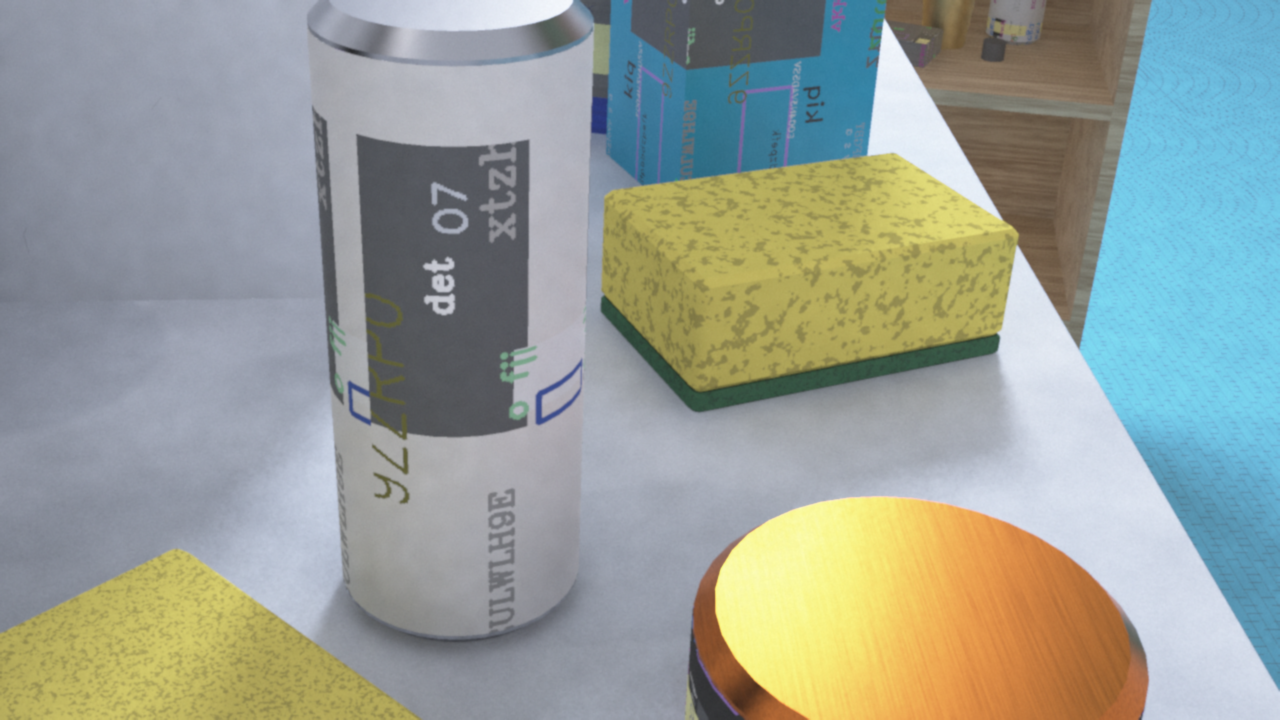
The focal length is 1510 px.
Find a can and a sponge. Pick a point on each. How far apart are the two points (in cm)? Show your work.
Can: at (455, 301), depth ≈ 28.1 cm
Sponge: at (802, 277), depth ≈ 40.6 cm
Difference across the image ≈ 7.9 cm
Depth difference = 40.6 − 28.1 = 12.5 cm
Straight-line distance = √(difference across the image² + depth difference²) = √(7.9² + 12.5²) = 14.8 cm
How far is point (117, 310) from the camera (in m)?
0.452
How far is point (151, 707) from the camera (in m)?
0.262
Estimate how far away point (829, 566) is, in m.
0.296
